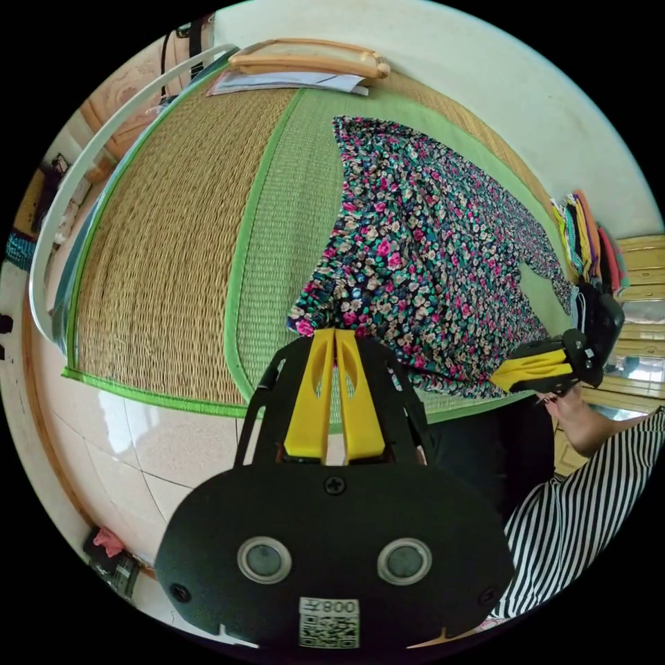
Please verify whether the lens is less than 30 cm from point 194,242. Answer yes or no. Yes
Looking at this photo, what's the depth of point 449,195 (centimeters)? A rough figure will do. ~23 cm
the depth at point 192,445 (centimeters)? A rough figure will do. ~66 cm
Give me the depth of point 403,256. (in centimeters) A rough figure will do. ~19 cm
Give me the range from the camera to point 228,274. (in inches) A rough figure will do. ~7 in
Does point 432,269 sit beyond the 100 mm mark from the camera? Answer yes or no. Yes
